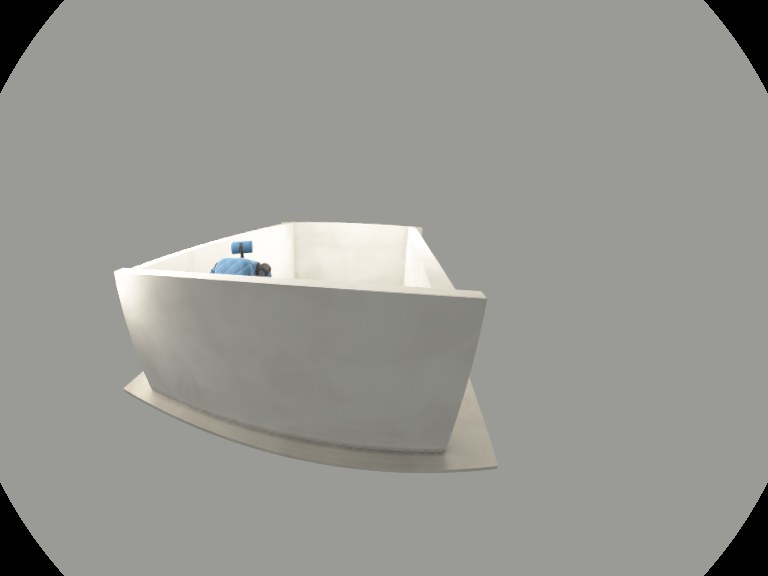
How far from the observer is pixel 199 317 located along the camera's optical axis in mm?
1229

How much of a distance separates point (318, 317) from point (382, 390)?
51.3 centimetres

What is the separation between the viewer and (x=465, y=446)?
4.879ft

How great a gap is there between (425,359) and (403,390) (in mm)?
225

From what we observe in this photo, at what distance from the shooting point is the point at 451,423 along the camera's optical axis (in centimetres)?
135.7

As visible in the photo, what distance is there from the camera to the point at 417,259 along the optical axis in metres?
2.02

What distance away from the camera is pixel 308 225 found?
430.6 centimetres

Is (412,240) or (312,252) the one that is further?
(312,252)

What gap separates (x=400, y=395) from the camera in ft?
4.26

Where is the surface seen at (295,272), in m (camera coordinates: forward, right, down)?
(4.595, -1.633, -0.286)

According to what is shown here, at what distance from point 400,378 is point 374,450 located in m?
0.65

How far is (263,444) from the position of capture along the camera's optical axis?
4.536 ft

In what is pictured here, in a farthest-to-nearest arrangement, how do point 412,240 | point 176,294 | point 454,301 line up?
1. point 412,240
2. point 176,294
3. point 454,301

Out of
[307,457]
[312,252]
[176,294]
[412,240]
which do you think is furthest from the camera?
[312,252]

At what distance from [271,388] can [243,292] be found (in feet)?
1.97

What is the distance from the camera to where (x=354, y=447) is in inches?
57.99

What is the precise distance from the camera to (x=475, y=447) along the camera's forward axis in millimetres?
1471

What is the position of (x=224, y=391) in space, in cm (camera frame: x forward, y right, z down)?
(140.2, -105.8, 68.7)

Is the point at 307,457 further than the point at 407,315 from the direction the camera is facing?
Yes

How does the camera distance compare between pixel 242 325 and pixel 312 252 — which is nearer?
pixel 242 325

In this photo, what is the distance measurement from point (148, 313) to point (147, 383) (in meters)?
0.98

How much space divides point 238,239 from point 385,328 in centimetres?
238.6

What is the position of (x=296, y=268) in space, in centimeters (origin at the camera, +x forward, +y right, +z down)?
(456.9, -160.5, -35.8)
